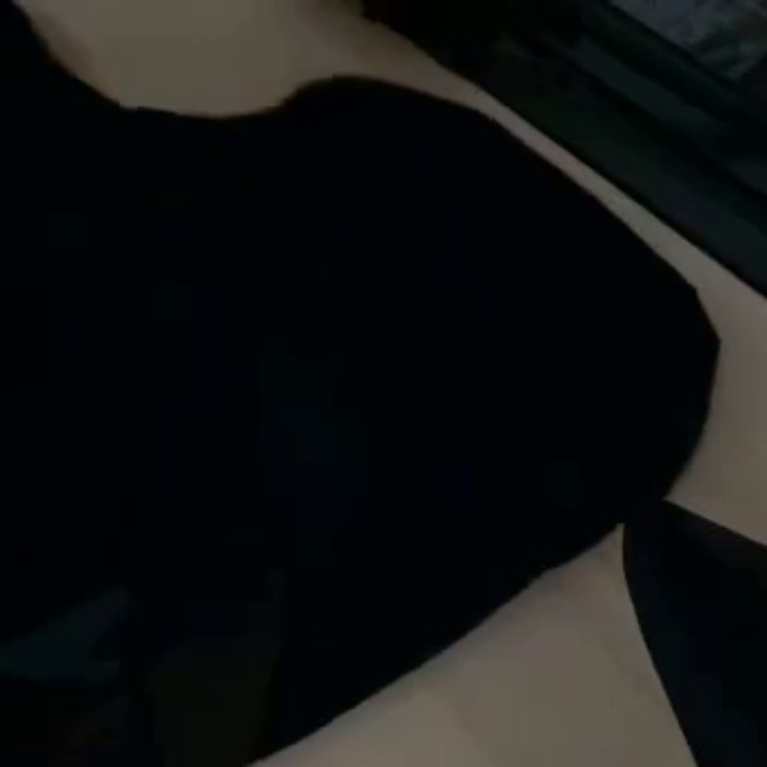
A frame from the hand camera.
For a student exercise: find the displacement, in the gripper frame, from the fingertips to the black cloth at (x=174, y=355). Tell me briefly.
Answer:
It needs 7.0 centimetres left, 0.5 centimetres up and 7.8 centimetres forward.
